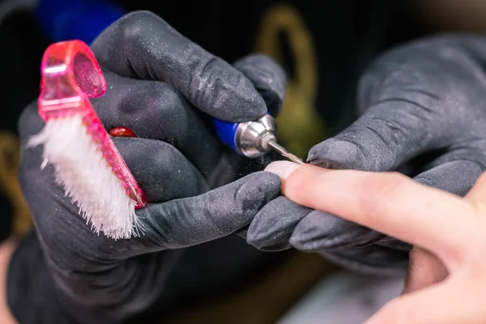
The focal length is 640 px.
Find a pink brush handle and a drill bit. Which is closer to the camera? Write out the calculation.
Pink brush handle: at (73, 100), depth: about 21.1 cm
Drill bit: at (284, 152), depth: about 24.4 cm
Comparison: 21.1 < 24.4
Answer: pink brush handle
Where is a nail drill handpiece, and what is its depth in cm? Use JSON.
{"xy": [253, 138], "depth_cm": 24.8}
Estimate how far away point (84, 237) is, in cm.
25.1
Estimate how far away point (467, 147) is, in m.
0.26
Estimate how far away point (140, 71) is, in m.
0.26
